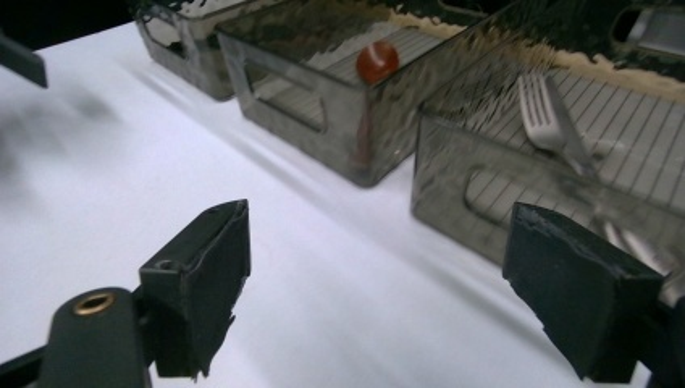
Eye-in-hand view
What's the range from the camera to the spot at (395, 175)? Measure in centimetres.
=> 24.3 centimetres
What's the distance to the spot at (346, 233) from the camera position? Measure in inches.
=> 8.3 inches
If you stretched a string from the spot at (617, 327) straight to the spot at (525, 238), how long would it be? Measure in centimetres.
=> 2.8 centimetres
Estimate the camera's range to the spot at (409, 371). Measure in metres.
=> 0.156 metres
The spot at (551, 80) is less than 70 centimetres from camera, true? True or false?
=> true
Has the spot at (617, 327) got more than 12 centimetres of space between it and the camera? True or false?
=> false
